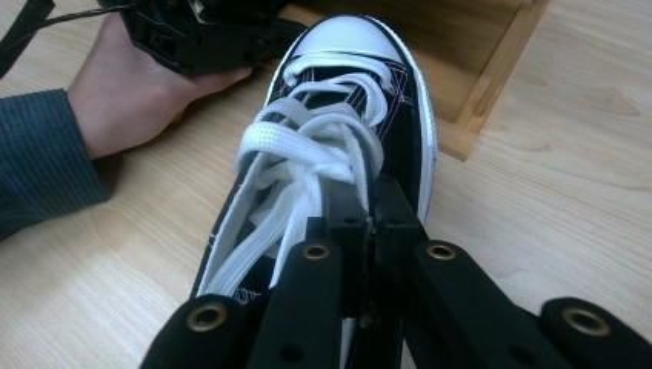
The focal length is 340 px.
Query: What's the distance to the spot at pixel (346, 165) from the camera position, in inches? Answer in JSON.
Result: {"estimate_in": 4.5}
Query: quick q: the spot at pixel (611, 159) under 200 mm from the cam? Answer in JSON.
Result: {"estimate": false}
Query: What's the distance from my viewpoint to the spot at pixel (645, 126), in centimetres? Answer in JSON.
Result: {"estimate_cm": 24.9}
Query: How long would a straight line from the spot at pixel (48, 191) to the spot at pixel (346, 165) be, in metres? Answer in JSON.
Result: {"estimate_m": 0.212}
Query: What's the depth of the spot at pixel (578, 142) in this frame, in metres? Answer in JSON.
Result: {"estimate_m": 0.247}
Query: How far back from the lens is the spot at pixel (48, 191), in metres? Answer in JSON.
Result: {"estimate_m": 0.215}
